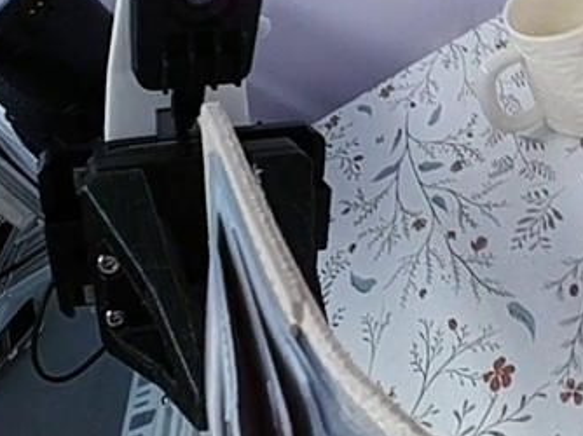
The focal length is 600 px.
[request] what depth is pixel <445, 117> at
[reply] Pixel <445, 117> sits about 19.2 inches away.
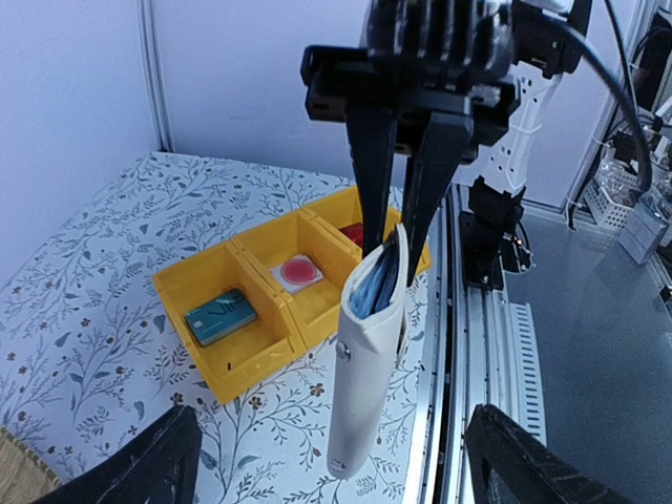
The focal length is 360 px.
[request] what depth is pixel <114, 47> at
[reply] Pixel <114, 47> sits about 23.5 inches away.
